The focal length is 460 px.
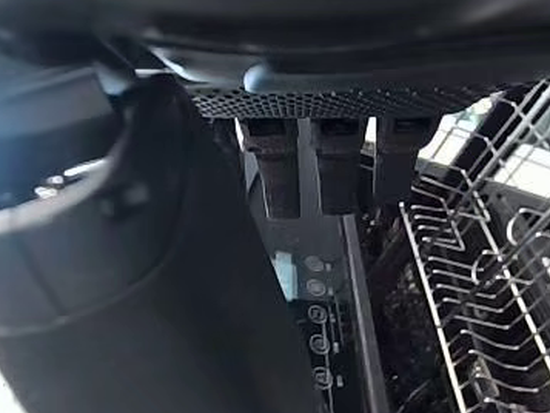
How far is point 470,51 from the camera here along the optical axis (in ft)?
0.19

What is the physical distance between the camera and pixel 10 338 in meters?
0.06

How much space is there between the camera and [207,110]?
8.7 cm

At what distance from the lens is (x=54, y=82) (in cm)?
5.4

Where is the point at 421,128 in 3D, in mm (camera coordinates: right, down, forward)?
(39, -20, 119)

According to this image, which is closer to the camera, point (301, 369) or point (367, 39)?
point (367, 39)

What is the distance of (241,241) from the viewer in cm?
7.0

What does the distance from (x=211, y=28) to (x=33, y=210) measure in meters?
0.03

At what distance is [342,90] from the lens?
72 mm

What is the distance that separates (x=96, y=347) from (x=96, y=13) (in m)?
0.04

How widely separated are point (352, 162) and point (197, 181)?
0.09 meters

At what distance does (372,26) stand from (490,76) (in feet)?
0.07

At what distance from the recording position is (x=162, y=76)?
0.201 ft

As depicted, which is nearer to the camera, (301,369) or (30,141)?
(30,141)

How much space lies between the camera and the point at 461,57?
5.9 cm

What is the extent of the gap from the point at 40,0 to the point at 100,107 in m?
0.01

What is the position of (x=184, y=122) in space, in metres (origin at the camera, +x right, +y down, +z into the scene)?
(-0.012, -0.011, 0.063)

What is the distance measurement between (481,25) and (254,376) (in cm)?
5.7

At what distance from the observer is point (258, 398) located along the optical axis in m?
0.07

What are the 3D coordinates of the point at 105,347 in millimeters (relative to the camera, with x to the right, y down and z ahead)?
(-21, 17, 62)
